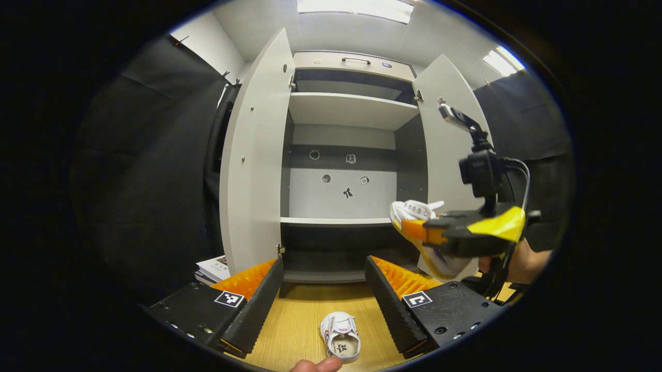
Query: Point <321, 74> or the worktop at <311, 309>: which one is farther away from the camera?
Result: point <321, 74>
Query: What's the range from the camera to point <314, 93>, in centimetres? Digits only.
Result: 45.2
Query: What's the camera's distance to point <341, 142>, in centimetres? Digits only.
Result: 70.4
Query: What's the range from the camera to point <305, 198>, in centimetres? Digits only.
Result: 70.2
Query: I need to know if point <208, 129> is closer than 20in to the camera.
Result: nope
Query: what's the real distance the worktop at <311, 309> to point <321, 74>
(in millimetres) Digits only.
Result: 914
